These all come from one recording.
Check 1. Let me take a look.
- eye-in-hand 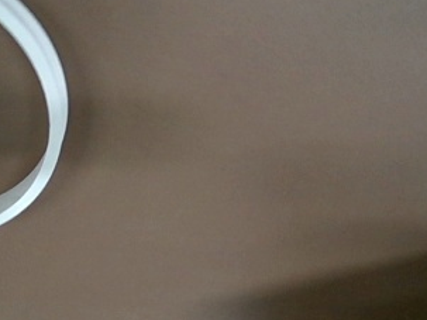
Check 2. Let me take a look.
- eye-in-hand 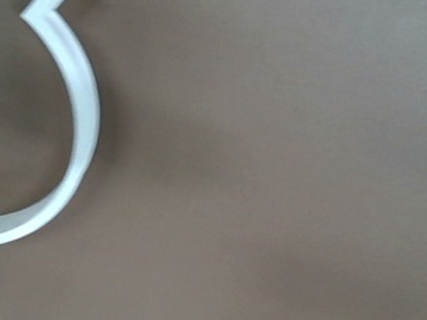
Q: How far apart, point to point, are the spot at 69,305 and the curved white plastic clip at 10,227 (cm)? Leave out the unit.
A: 7.2
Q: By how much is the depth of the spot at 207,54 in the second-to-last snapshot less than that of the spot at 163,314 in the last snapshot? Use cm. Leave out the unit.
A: 5.2
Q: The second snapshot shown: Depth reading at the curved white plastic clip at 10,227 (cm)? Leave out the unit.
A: 31.0
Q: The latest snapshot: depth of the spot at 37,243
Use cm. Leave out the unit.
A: 33.0
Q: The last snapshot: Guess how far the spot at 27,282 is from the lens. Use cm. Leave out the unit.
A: 34.1
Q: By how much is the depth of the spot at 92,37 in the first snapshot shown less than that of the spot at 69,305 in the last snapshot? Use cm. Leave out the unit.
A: 6.2
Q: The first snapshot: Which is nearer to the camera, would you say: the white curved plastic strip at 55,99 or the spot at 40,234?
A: white curved plastic strip at 55,99
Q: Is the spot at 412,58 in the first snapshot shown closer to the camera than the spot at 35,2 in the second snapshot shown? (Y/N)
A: N
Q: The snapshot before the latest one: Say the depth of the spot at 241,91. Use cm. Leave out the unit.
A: 31.3
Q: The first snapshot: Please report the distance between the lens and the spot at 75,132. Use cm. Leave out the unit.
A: 31.0
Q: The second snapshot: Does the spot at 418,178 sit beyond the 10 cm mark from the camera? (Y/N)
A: Y
